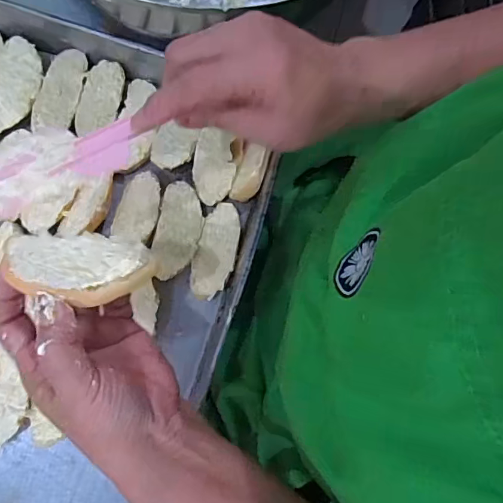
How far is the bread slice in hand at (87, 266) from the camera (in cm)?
25.4
